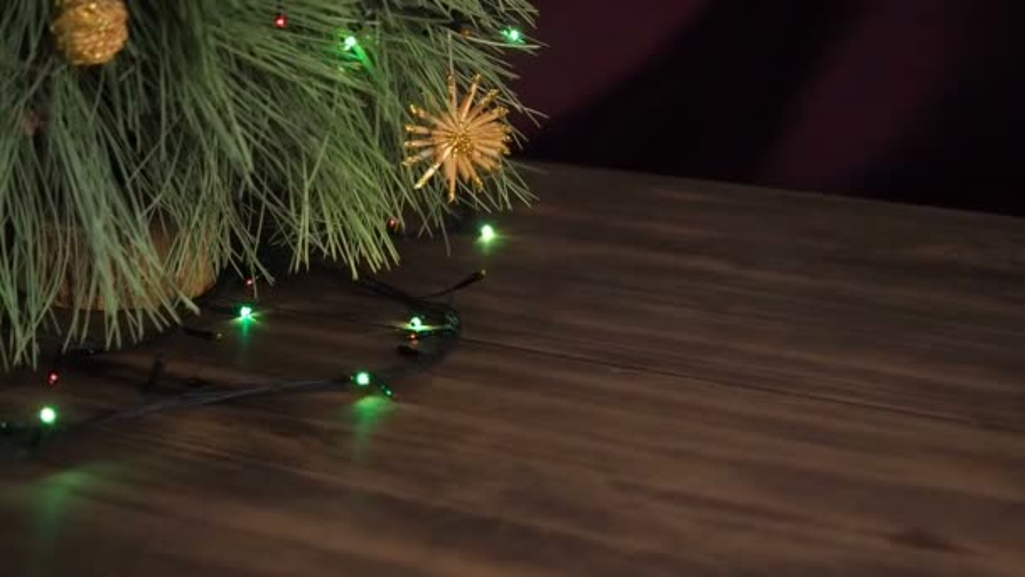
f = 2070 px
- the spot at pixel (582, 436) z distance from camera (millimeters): 841
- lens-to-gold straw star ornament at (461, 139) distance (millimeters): 970
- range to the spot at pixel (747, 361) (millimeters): 916
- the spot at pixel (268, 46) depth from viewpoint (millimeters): 849
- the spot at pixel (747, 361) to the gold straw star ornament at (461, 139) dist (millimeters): 173
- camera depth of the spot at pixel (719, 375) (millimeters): 901
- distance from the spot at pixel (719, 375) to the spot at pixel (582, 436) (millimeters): 89
